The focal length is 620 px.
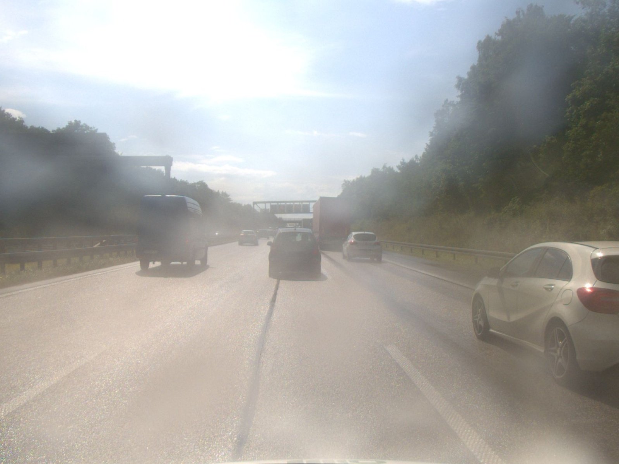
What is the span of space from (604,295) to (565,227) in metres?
24.9

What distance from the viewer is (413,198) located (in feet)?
251

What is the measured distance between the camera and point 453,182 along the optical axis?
2123 inches

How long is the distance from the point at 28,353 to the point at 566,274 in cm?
651

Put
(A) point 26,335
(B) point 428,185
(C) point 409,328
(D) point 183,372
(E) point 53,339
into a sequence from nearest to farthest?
(D) point 183,372
(E) point 53,339
(A) point 26,335
(C) point 409,328
(B) point 428,185

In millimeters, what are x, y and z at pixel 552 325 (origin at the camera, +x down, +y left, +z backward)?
(955, -2590, -6701)

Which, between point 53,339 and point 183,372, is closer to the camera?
point 183,372

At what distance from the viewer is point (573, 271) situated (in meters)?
6.64

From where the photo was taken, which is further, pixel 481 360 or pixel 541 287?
pixel 481 360

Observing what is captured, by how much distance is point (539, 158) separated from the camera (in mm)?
41438

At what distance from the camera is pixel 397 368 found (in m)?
6.95

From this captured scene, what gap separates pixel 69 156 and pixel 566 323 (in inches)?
1851

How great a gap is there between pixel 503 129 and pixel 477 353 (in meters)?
39.3

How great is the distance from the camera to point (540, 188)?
38902 mm

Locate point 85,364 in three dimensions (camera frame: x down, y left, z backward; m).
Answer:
(1.44, 2.55, -7.11)

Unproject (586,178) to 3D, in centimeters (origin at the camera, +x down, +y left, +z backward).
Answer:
(-265, -1422, -3224)

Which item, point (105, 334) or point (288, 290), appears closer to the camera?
point (105, 334)

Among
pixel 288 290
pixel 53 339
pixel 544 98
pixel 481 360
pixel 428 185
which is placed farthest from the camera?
pixel 428 185

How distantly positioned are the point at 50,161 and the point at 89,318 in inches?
1560

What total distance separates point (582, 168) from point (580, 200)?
2.46m

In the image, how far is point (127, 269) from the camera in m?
23.6

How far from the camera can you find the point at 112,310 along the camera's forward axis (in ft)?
38.3

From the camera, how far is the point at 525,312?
7.42m
